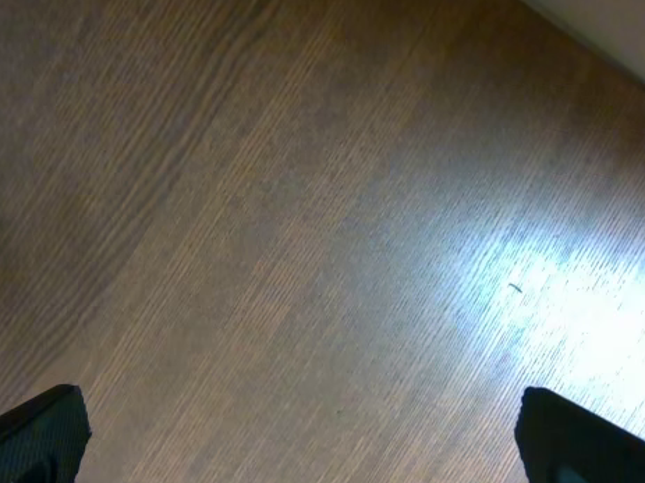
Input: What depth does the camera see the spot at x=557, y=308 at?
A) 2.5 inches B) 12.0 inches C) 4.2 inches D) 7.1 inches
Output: B
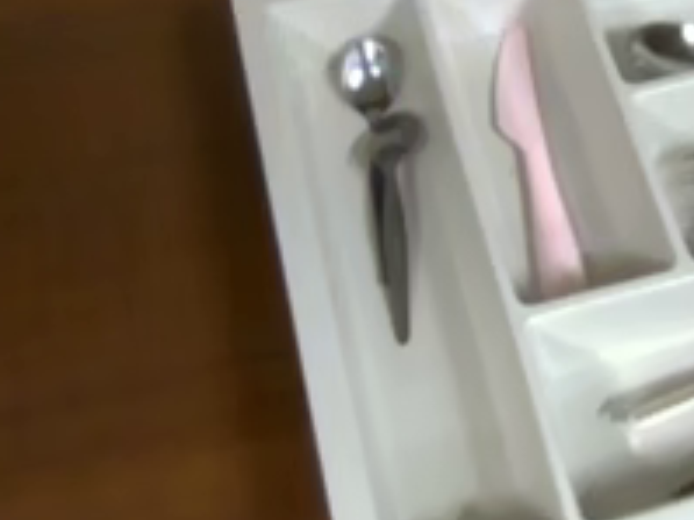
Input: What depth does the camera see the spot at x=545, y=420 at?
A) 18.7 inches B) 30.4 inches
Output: A
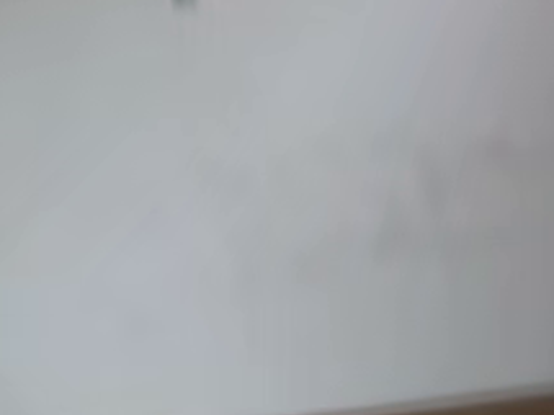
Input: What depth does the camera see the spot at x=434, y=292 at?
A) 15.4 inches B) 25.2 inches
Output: B
